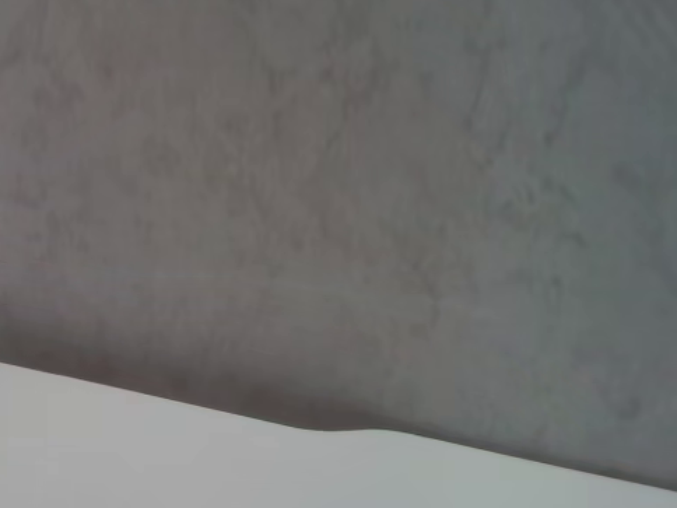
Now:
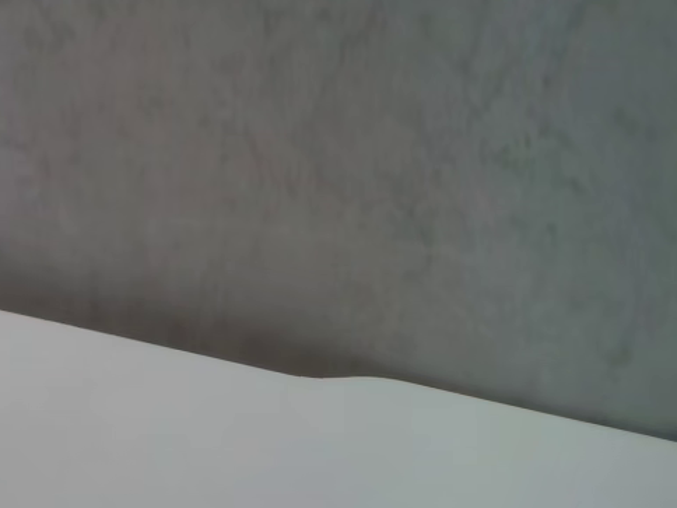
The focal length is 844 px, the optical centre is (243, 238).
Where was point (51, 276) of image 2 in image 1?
[58, 330]
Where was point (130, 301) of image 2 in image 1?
[137, 354]
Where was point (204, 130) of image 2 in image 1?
[211, 186]
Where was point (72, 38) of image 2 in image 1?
[79, 97]
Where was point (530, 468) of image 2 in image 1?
out of view
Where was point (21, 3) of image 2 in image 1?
[30, 63]
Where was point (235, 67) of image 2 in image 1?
[240, 125]
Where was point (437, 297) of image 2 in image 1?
[443, 350]
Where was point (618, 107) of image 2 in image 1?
[619, 163]
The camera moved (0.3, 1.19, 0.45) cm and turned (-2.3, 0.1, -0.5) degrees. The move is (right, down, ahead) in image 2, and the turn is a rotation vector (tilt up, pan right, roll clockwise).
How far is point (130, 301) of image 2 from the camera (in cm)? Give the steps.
Match in image 1: (137, 354)
Lens distortion: small
With the camera's turn undone = (137, 354) rotated by (2.3, -0.1, 0.5) degrees = (135, 319)
Disparity in y = 319 - 301 = 18 px
Pixels from centre = 319 - 238 = 81 px
Depth = (focal length · move down - pixels from centre · move ahead) / disparity = (844 · 1.19 - 81 · 0.45) / 18 = (1004.36 - 36.45) / 18 = 967.91 / 18 = 53.8 cm
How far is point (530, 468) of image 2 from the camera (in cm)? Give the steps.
Match in image 1: out of view, so can't triangulate
Depth by eye ≈ 42.1 cm
